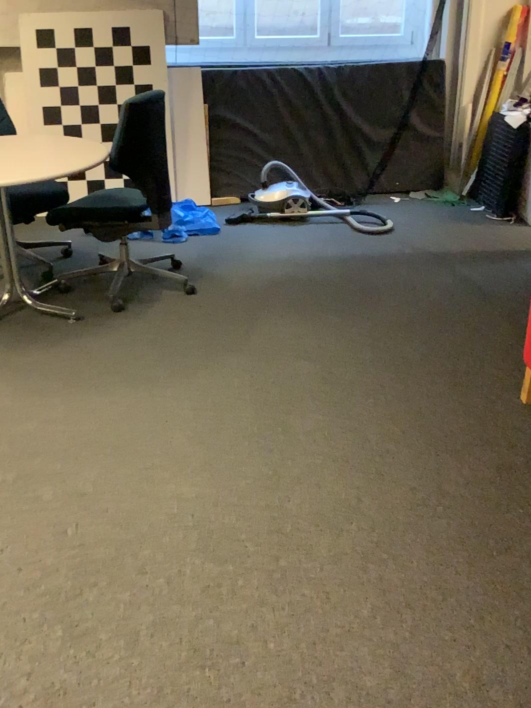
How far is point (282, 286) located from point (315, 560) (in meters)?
2.03

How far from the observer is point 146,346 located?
339cm

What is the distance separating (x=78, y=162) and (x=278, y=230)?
164cm

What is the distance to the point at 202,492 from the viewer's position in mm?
2474

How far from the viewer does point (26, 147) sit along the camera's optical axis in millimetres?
3665

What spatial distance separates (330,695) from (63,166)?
2.50 m

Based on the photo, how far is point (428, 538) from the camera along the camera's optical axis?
2.28m

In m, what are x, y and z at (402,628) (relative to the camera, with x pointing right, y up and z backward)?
(0.33, -0.66, -1.98)

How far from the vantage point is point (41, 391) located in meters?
3.04

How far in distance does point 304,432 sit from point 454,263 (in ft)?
6.31

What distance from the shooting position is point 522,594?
2.08 metres

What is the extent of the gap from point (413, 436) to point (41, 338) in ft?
5.50

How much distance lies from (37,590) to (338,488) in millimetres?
924

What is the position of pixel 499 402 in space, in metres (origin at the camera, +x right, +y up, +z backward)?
(0.86, -0.18, -2.96)

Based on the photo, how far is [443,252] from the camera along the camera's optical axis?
176 inches

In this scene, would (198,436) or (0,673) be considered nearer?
(0,673)

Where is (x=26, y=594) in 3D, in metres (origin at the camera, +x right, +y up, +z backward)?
(-0.61, -0.61, -2.07)

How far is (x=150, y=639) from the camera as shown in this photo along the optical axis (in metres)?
1.94

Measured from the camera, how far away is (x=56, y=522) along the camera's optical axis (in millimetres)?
2334
